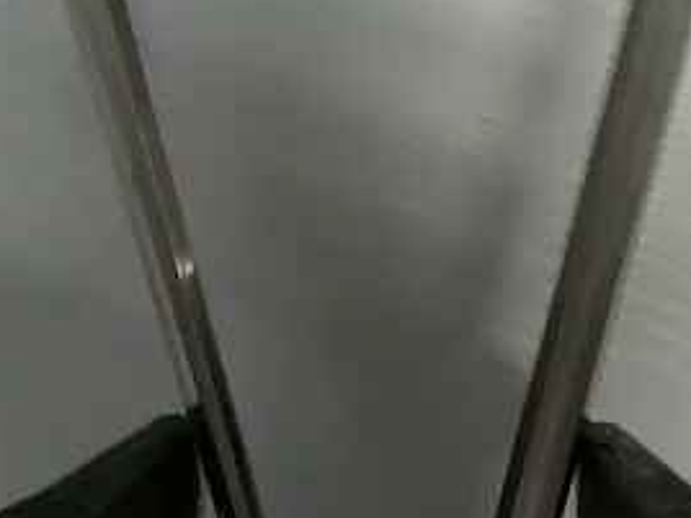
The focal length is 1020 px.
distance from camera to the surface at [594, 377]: 6.5 inches
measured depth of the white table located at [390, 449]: 6.8 inches
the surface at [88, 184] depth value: 6.3 inches
